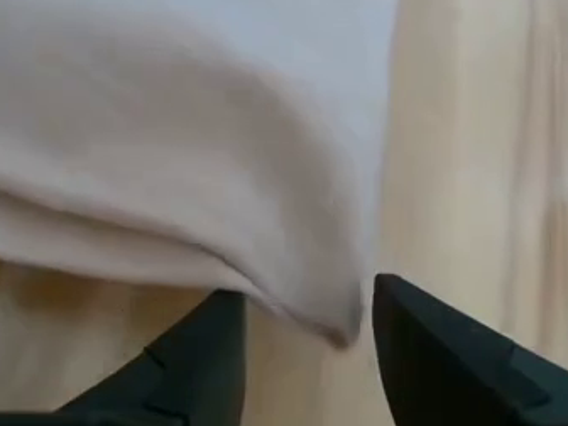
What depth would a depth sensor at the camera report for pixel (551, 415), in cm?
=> The camera is 5.8 cm from pixel (551, 415).
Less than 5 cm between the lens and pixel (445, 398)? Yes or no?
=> no
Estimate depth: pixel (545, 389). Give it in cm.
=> About 6.4 cm from the camera.
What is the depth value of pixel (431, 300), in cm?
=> The camera is 9.4 cm from pixel (431, 300).
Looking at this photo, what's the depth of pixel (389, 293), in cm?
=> The camera is 9.7 cm from pixel (389, 293).
